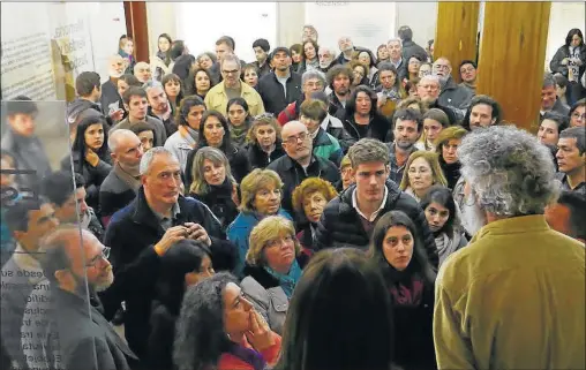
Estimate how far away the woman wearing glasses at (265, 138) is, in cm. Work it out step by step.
Endpoints: (264, 113), (264, 168)
True size ≈ 22.5 cm
Size in the image = 168 - 113 = 55 px
Focal length ≈ 630 px
Distance = focal length · true size / size in the image = 630 · 22.5 / 55 = 257.7 cm
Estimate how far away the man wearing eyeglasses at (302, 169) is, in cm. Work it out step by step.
Endpoints: (289, 121), (333, 184)
True size ≈ 28.9 cm
Size in the image = √((333 - 289)² + (184 - 121)²) = 77 px
Distance = focal length · true size / size in the image = 630 · 28.9 / 77 = 236.5 cm
